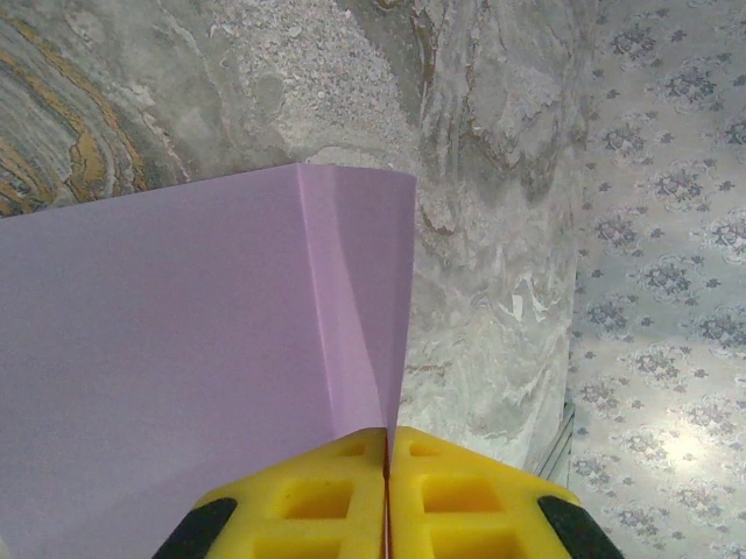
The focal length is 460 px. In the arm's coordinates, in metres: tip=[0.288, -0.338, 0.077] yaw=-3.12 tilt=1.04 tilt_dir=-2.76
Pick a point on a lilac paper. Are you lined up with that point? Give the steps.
Lilac paper: at (203, 331)
Spot straight below the gripper: (207, 394)
Gap right in the picture: about 0.000 m
Gap up in the picture: about 0.017 m
Picture right, in the arm's axes = (cos(yaw), sin(yaw)) = (cos(-3.12), sin(-3.12)) = (-1.000, -0.022)
Picture up, in the arm's axes = (-sin(yaw), cos(yaw)) = (0.022, -1.000)
Move = gap right * picture right + gap up * picture up = 0.000 * (-1.000, -0.022) + 0.017 * (0.022, -1.000) = (0.000, -0.017) m
Goal = tip + move = (0.288, -0.338) + (0.000, -0.017) = (0.288, -0.355) m
Distance to move = sqrt(0.000^2 + (-0.017)^2) = 0.017 m
Lined up (within 0.02 m)? 0.017 < 0.02, so yes
